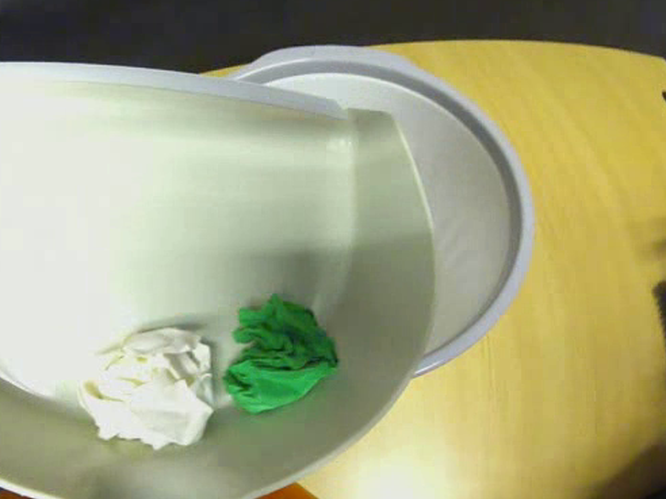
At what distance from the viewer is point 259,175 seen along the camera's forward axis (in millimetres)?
160

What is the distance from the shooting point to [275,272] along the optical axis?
16.1 centimetres

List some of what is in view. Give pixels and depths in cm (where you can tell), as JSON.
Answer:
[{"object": "dustpan", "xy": [45, 234], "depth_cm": 12.0}, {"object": "garbage bin", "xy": [478, 207]}, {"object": "wooden desktop", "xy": [586, 221]}, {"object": "green paper ball", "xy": [282, 356]}, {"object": "white paper ball", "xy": [150, 390]}]

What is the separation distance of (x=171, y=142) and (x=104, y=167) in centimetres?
2.6

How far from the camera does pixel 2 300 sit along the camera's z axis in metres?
0.110

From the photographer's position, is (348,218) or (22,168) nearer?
(22,168)

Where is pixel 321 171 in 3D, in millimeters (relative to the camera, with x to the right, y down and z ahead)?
(-3, -35, 174)

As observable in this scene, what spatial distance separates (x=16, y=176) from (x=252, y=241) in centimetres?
8.9

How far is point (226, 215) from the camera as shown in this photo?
0.503ft

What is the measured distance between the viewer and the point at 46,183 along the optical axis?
0.395 ft

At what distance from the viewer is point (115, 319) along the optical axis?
12.9 cm

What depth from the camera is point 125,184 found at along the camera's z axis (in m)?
0.135

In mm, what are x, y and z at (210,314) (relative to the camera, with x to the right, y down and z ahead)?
(-43, 26, 146)

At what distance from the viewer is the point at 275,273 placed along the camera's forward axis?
16.1 cm

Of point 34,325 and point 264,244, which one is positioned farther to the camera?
point 264,244

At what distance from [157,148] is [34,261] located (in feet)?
0.207

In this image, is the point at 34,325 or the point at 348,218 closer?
the point at 34,325

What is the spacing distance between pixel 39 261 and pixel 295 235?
0.311ft
